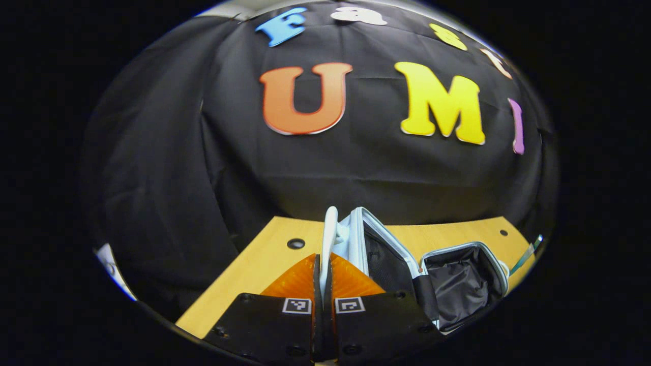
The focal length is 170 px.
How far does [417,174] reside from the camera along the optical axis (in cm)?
43.8

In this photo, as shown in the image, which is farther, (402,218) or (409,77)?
(402,218)

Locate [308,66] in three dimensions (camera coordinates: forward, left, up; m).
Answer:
(0.380, 0.053, 0.426)

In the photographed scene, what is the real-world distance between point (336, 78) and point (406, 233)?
60.7cm

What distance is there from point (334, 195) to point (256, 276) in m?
0.357

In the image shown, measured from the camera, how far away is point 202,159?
16.84 inches

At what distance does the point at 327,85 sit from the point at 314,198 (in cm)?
41.6

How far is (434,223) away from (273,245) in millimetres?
561

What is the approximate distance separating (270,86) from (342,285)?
59.0 cm

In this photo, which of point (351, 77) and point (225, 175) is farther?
point (225, 175)

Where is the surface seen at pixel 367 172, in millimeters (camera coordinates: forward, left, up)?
(470, -129, 42)

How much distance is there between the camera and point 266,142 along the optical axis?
0.490 metres

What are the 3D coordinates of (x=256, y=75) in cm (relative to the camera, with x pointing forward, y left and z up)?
(40.6, 24.4, 43.7)

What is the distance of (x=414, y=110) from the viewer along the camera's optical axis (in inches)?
14.84

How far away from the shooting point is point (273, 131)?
47.4 centimetres

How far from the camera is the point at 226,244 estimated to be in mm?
513

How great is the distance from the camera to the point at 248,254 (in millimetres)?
359

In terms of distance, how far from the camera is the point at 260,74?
0.406 metres

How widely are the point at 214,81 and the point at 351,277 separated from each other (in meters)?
0.755

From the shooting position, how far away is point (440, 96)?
13.18 inches
